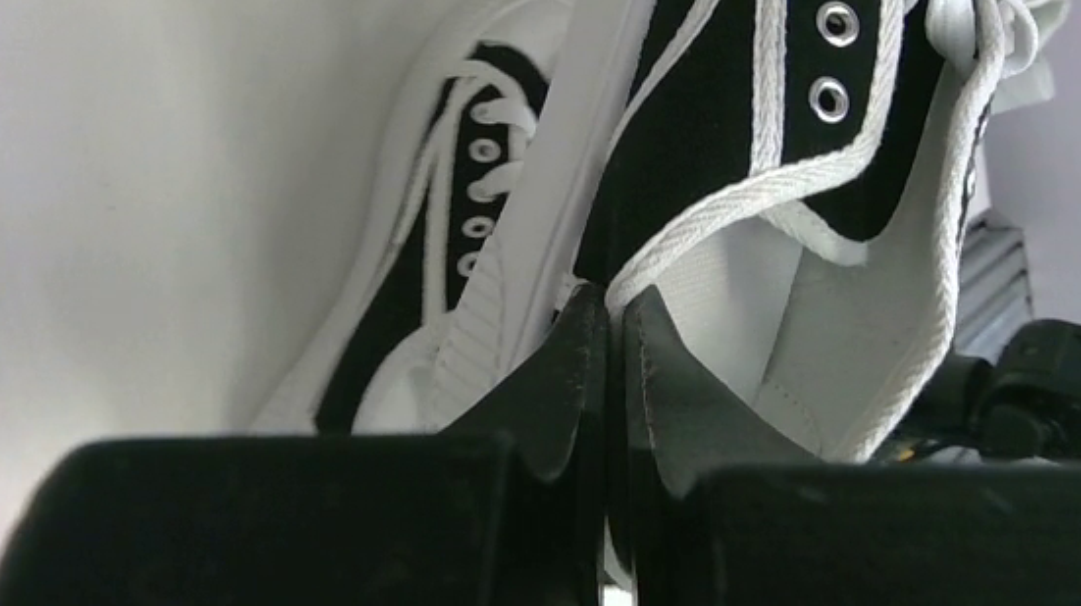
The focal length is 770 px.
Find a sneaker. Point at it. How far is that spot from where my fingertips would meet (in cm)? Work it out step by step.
Where the fingertips would meet: pixel (617, 304), depth ≈ 14.9 cm
Sneaker: pixel (801, 22), depth ≈ 14.3 cm
Forward = object depth − fingertip depth = 14.3 − 14.9 = -0.6 cm
Right of the fingertips ≈ 3.4 cm
Down from the fingertips ≈ -5.3 cm
Distance = √(forward² + right² + down²) = √((-0.6)² + 3.4² + (-5.3)²) = 6.3 cm
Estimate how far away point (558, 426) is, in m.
0.080
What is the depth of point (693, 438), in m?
0.077
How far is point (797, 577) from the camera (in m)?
0.030
